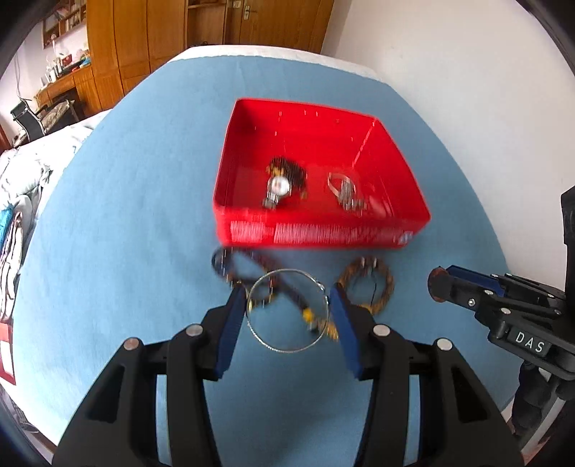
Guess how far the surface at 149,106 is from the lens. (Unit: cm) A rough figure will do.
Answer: I'd say 37 cm.
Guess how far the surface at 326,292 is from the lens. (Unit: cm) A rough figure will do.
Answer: I'd say 23 cm.
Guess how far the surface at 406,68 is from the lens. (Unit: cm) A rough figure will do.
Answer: I'd say 68 cm.
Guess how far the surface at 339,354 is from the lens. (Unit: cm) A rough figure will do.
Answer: I'd say 20 cm.
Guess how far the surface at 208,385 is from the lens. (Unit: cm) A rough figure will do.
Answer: I'd say 16 cm.
